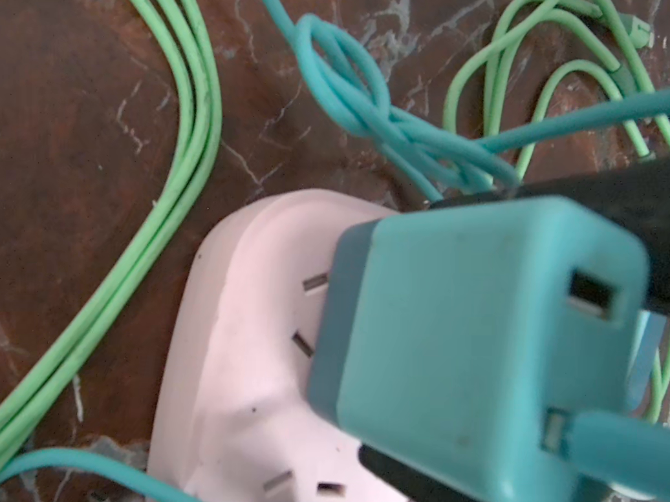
Compute the norm of the vector from the teal plug @ column 463, row 357 to the pink socket @ column 233, row 384. (Unit: millimeters) 45 millimetres
Please estimate how far the surface at column 125, row 389 lies from the surface at column 626, row 188. (Unit: millimeters) 106 millimetres
From where the camera is, is the pink socket @ column 233, row 384 the more distant one compared to the surface at column 521, row 89? no
Give me the range from the camera to the surface at column 473, row 55. (Unit: millimeters) 180 millimetres
I want to know how far the surface at column 533, row 40 is from the surface at column 521, row 89. (Unit: millimeters) 20 millimetres
Okay, the surface at column 533, row 40 versus the teal plug @ column 463, row 357: which one's closer to the camera? the teal plug @ column 463, row 357
